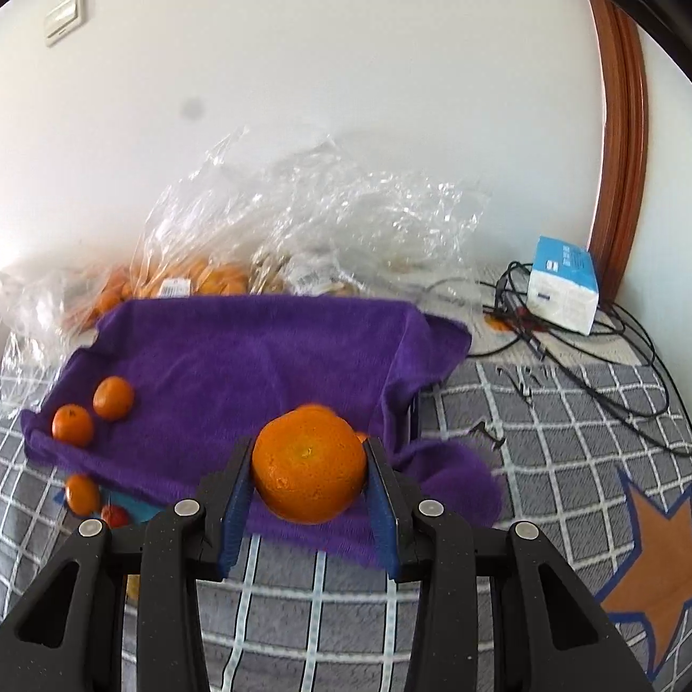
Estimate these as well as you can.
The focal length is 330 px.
**Question:** Turning the photo upside down by spinning it 180 degrees, on which side would the deep purple towel at column 212, row 368 appear, right or left?
1. left 2. right
**Answer:** 2.

**Question:** Nudging the blue-white box at column 563, row 287 so it sits further from the image's vertical centre line means moving it which way, right or left?
1. right 2. left
**Answer:** 1.

